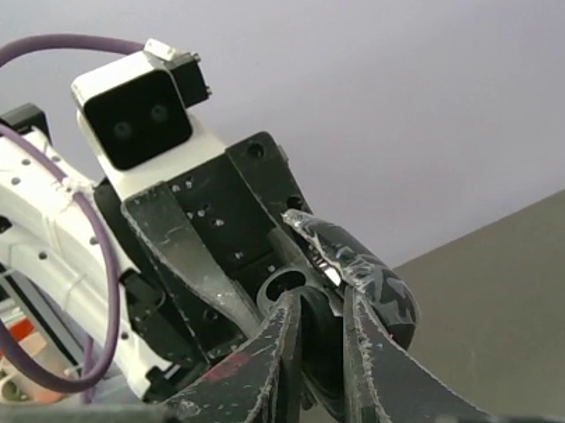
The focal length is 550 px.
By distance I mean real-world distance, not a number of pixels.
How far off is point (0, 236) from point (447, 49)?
567 millimetres

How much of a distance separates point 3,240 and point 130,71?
31.1 centimetres

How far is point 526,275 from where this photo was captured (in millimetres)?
616

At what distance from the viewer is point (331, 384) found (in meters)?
0.155

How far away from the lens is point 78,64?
2.315 ft

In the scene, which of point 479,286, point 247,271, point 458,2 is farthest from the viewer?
point 458,2

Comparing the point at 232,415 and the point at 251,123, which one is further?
the point at 251,123

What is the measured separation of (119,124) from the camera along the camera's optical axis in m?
0.251

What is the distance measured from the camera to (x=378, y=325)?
11.5 centimetres

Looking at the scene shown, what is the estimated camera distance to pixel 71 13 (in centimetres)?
68.6

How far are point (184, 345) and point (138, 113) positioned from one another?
0.175 metres

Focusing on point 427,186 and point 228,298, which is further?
point 427,186

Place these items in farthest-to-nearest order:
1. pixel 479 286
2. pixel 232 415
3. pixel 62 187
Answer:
pixel 479 286, pixel 62 187, pixel 232 415

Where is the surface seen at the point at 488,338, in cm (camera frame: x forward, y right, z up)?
(55.7, 21.9, -13.5)

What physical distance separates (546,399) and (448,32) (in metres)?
0.480

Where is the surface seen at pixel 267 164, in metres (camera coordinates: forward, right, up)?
(0.246, -0.006, 0.021)

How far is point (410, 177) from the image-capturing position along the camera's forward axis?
0.779 metres

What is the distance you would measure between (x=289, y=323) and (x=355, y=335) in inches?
0.60

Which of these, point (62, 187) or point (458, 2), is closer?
point (62, 187)

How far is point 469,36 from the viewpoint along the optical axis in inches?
28.19

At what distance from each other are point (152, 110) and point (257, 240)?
7.5 centimetres

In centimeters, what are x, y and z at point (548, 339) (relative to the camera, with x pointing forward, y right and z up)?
(51.4, 26.5, -12.8)

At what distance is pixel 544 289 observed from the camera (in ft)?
1.906
